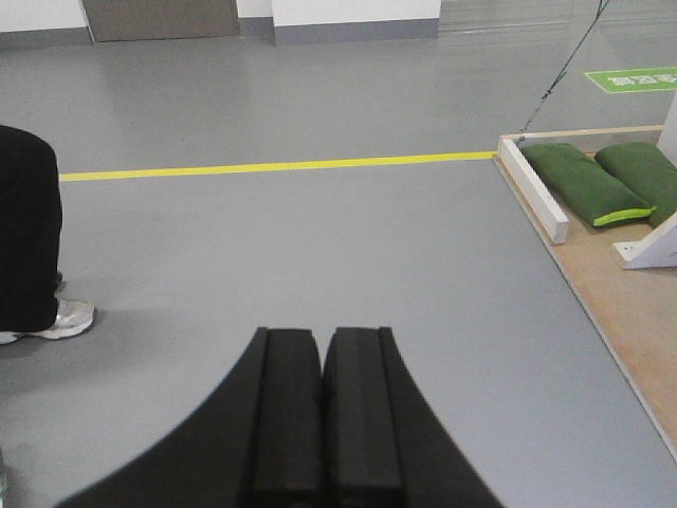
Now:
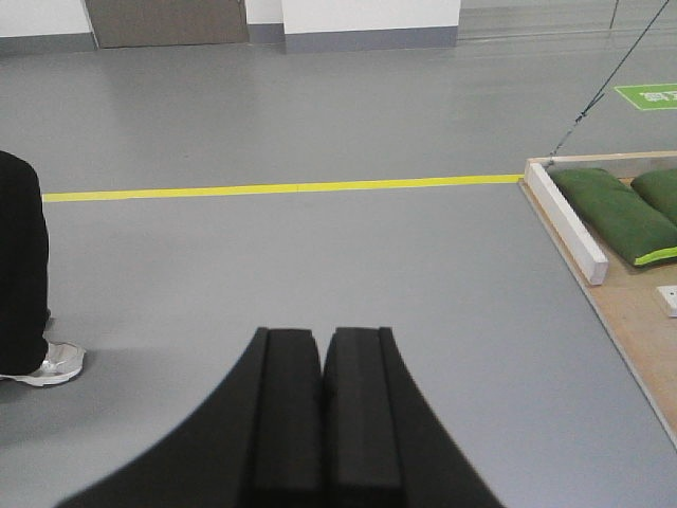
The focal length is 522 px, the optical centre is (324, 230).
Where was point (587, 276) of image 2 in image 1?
[551, 236]
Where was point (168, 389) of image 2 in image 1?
[172, 339]
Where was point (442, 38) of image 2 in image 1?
[425, 30]
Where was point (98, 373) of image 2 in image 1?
[108, 326]
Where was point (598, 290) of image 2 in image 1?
[560, 248]
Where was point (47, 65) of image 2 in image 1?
[43, 58]
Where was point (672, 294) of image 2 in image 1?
[626, 249]
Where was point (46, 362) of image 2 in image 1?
[59, 316]
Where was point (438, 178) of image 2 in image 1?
[419, 156]
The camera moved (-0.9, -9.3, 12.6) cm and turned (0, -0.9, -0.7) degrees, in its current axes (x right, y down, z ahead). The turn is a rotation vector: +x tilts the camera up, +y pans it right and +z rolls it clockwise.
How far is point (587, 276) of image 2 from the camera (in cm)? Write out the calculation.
Same point in image 1: (551, 236)
Lens distortion: small
Without the rotation = (551, 236) rotated by (0, 0.9, 0.7) degrees = (561, 239)
Shift in y = 239 - 276 = -37 px
Pixels from centre = 239 - 230 = 9 px
Depth = (focal length * move down - pixels from centre * move ahead) / shift = (522 * (-9.3) - 9 * 12.6) / (-37) = (-4854.6 - 113.4) / (-37) = -4968 / (-37) = 134.3 cm
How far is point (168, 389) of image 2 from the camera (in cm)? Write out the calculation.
Same point in image 1: (172, 339)
Lens distortion: small
Without the rotation = (172, 339) rotated by (0, 0.9, 0.7) degrees = (180, 337)
Shift in y = 337 - 389 = -52 px
Pixels from centre = 337 - 230 = 107 px
Depth = (focal length * move down - pixels from centre * move ahead) / shift = (522 * (-9.3) - 107 * 12.6) / (-52) = (-4854.6 - 1348.2) / (-52) = -6202.8 / (-52) = 119.3 cm
